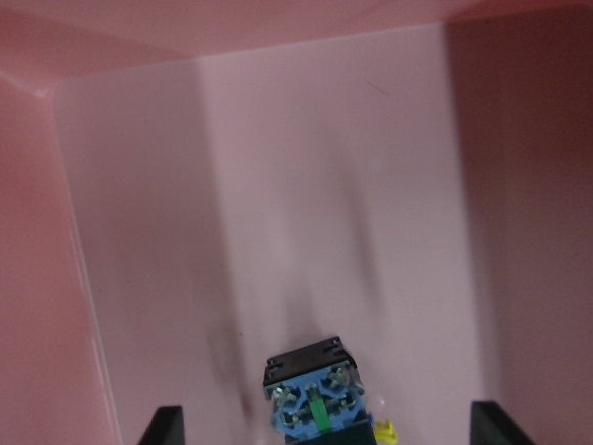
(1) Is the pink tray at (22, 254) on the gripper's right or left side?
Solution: left
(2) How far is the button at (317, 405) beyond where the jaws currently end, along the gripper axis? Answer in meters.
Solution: 0.013 meters
